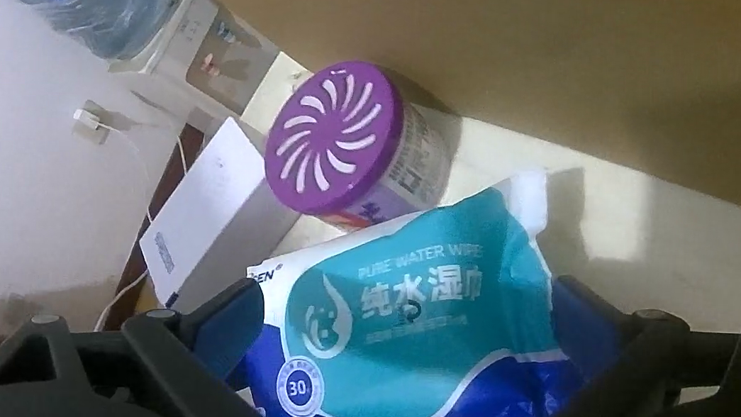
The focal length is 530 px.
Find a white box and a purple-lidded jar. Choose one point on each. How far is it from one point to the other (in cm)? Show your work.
White box: pixel (223, 220), depth: about 25.0 cm
Purple-lidded jar: pixel (353, 157), depth: about 20.2 cm
Offset across the image: about 7.7 cm
Depth offset = 25.0 - 20.2 = 4.8 cm
Total distance = sqrt(offset across the image^2 + depth offset^2) = sqrt(7.7^2 + 4.8^2) = 9.1 cm
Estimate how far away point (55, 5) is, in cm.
86.9
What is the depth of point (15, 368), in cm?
6.3
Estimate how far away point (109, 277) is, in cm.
127.0
